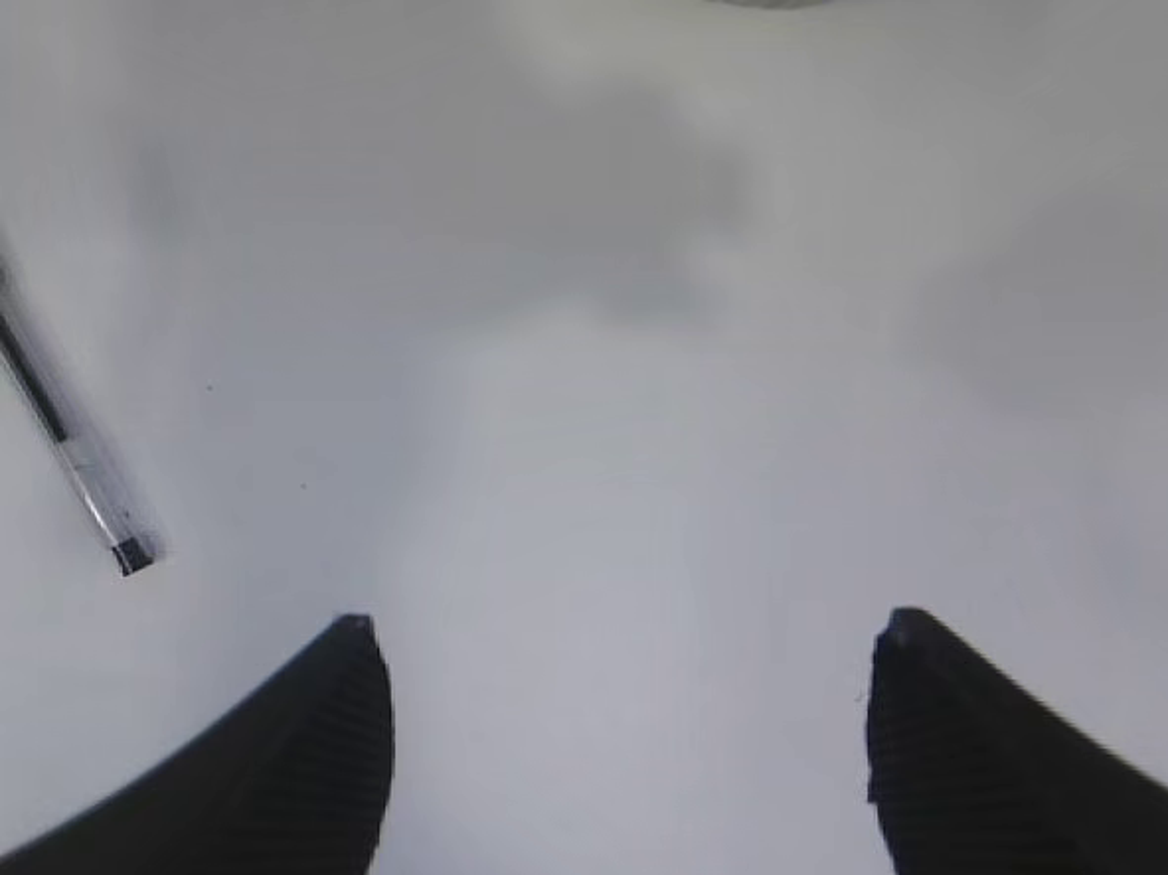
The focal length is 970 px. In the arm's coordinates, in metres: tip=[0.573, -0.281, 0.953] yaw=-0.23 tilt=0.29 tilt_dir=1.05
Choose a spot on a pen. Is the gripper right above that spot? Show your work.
Pen: at (76, 453)
Going straight down, the gripper lands at: (568, 441)
Error right in the picture: about -0.133 m
Error up in the picture: about 0.000 m
Picture right, in the arm's axes = (cos(yaw), sin(yaw)) = (cos(-0.23), sin(-0.23)) = (0.974, -0.228)
Picture up, in the arm's axes = (-sin(yaw), cos(yaw)) = (0.228, 0.974)
Move = error right * picture right + error up * picture up = -0.133 * (0.974, -0.228) + 0.000 * (0.228, 0.974) = (-0.130, 0.030) m
New position = tip + move = (0.573, -0.281) + (-0.130, 0.030) = (0.443, -0.251) m
Length of the move = sqrt((-0.130)^2 + 0.030^2) = 0.133 m
Lined up (within 0.02 m)? 0.133 >= 0.02, so no
